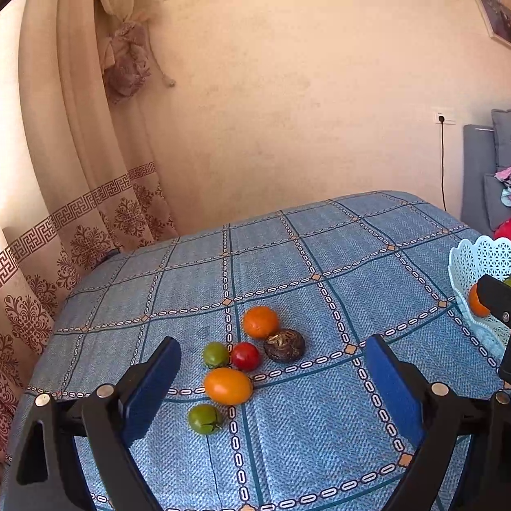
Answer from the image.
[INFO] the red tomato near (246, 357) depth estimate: 23.4cm
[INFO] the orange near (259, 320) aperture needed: 3.9cm
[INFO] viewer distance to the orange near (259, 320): 26.1cm
